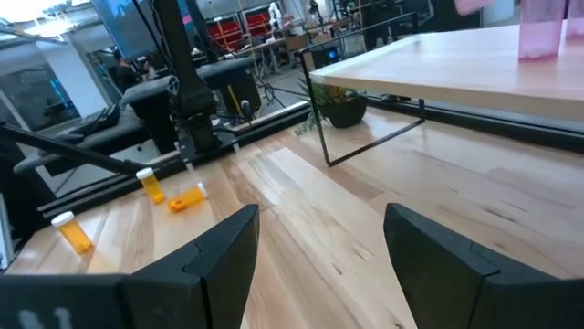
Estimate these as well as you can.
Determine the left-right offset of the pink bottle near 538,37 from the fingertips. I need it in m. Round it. Right 0.16m
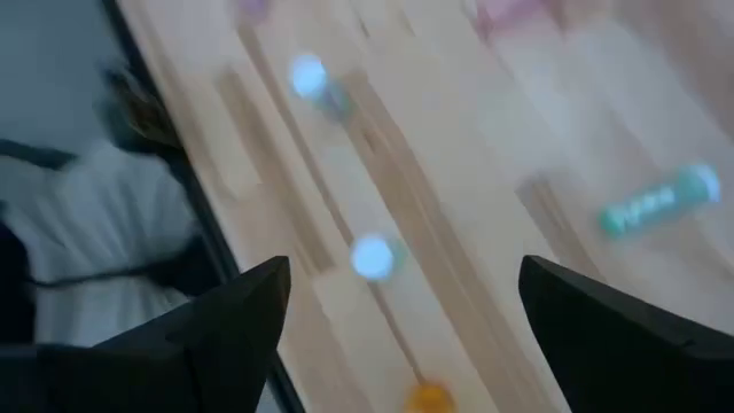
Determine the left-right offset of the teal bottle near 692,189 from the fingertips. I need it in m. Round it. Right 0.20m
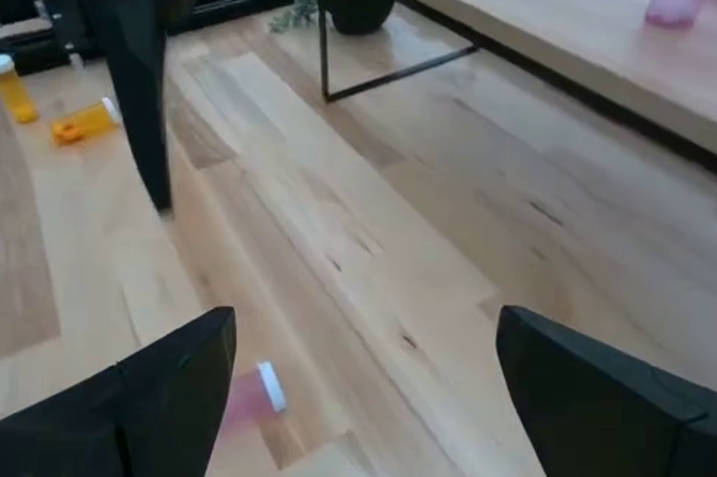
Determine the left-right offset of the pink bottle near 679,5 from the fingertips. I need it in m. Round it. Right 0.17m
